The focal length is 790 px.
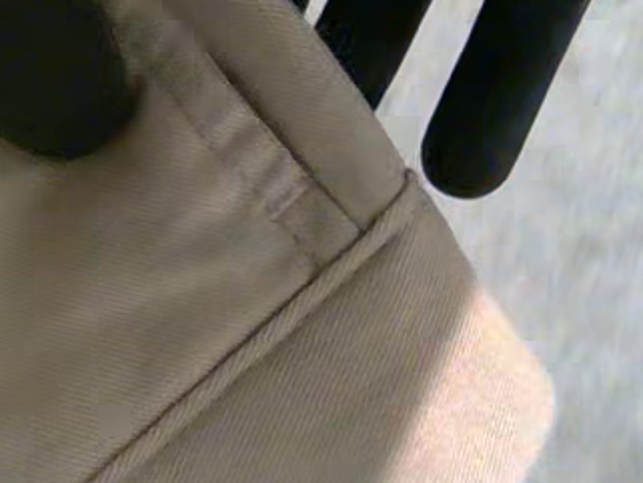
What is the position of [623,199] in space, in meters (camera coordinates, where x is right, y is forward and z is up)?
(0.171, 0.474, 0.025)

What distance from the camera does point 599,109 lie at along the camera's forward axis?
0.474 m

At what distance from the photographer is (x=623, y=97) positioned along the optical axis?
47.1 cm

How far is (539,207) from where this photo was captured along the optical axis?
0.480 m

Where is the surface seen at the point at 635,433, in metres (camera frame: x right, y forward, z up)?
(0.176, 0.482, -0.108)

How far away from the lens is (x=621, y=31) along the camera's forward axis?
18.51 inches

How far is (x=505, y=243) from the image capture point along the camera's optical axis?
1.588 feet

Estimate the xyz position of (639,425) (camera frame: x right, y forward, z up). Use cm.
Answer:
(17.8, 48.1, -10.3)

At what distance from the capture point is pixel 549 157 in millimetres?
478

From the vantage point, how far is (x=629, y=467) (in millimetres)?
483

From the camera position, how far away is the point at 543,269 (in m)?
0.482

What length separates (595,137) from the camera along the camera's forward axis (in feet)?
1.557
